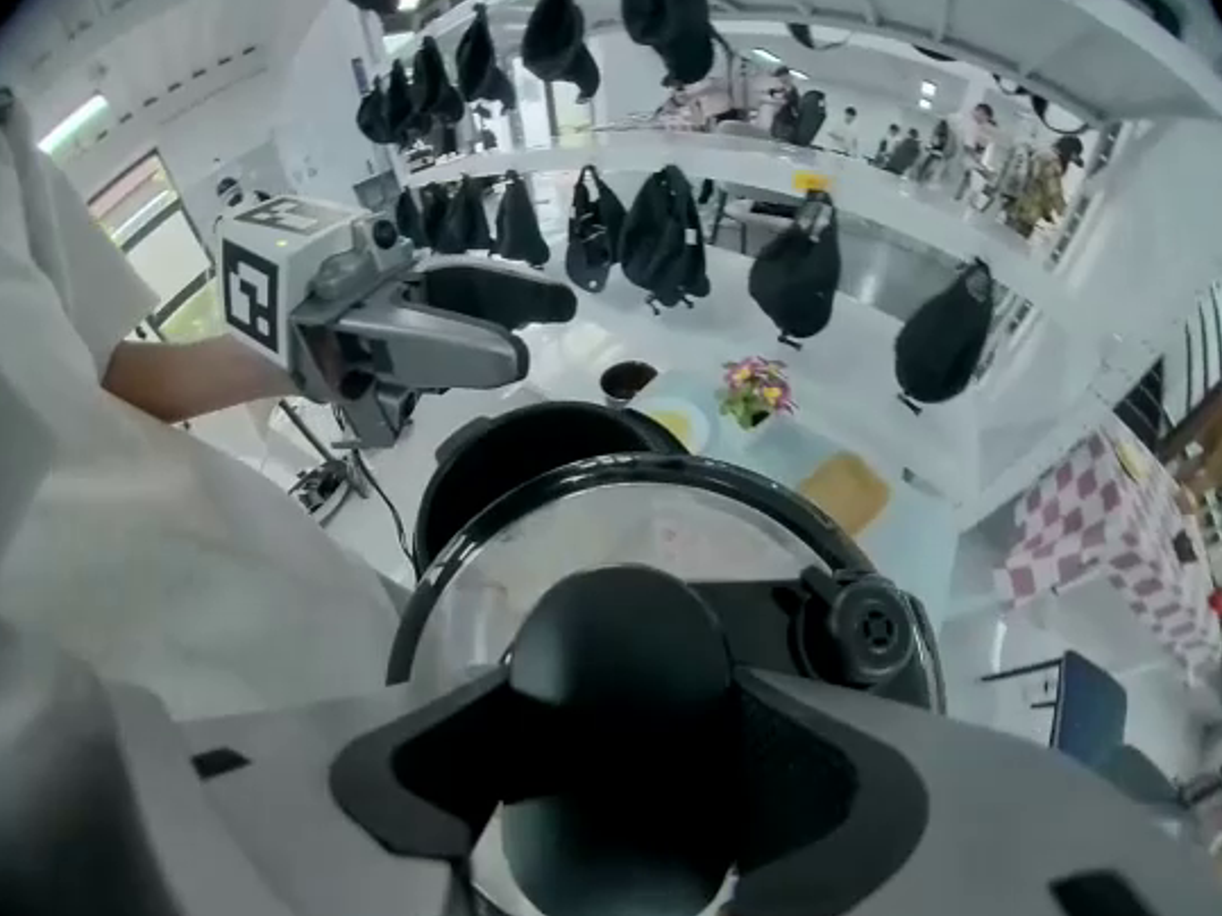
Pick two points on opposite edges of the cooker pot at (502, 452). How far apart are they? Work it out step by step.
True span ≈ 21.5 cm
Edge pixels: (417, 512), (633, 411)
Span in pixels = sqrt((633 - 417)^2 + (512 - 411)^2) = 238 px
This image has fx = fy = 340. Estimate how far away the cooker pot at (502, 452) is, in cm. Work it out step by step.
Distance = focal length * true span / span in pixels = 340 * 21.5 / 238 = 30.7 cm
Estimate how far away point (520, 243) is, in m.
0.737
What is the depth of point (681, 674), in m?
0.090
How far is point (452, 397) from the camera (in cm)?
154.4
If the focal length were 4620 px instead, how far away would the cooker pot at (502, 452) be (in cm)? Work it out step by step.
Distance = focal length * true span / span in pixels = 4620 * 21.5 / 238 = 417.4 cm
